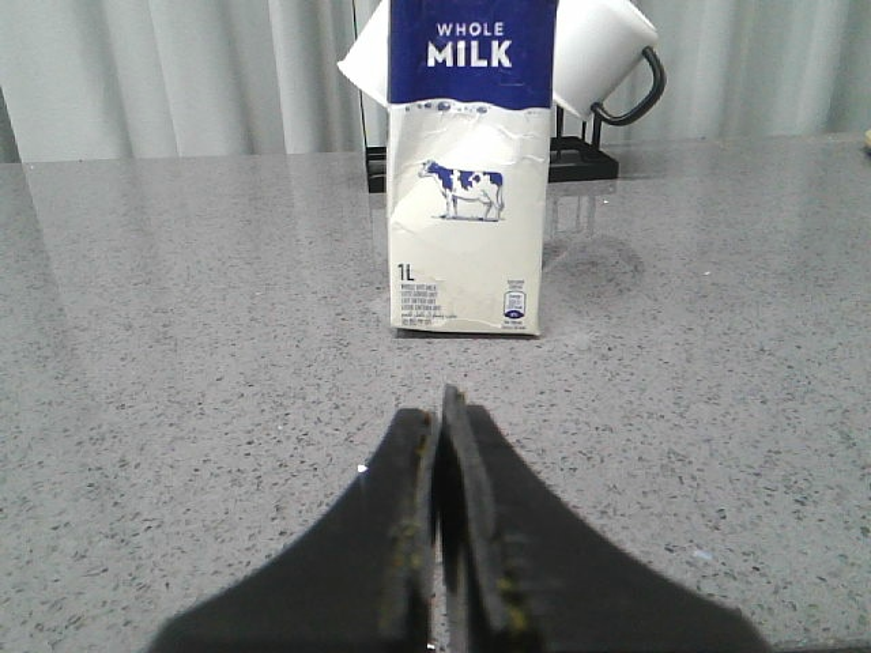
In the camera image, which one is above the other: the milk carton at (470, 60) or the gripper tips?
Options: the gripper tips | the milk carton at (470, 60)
the milk carton at (470, 60)
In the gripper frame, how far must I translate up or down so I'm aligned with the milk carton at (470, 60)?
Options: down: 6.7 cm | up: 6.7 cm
up: 6.7 cm
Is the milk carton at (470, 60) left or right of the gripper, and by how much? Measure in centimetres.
right: 1.7 cm
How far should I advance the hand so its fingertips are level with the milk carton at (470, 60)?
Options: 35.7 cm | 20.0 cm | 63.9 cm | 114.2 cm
20.0 cm
